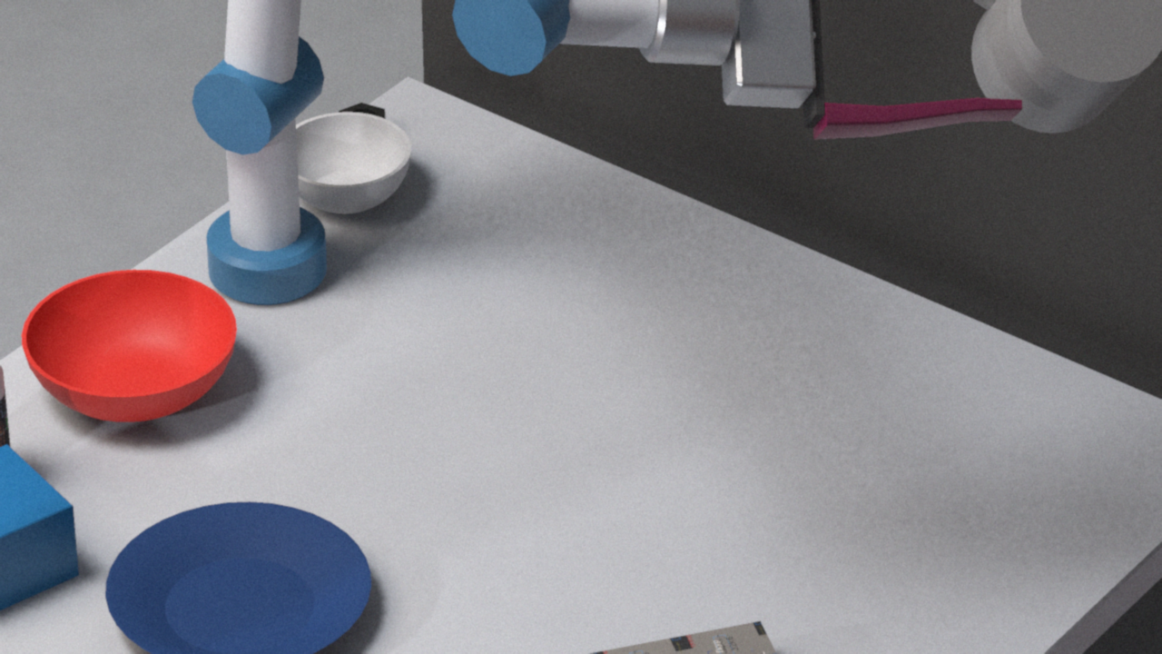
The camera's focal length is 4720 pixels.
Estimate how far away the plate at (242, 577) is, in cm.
285.4
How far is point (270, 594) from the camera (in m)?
2.871
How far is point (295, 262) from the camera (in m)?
3.101
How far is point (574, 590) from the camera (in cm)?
287.9
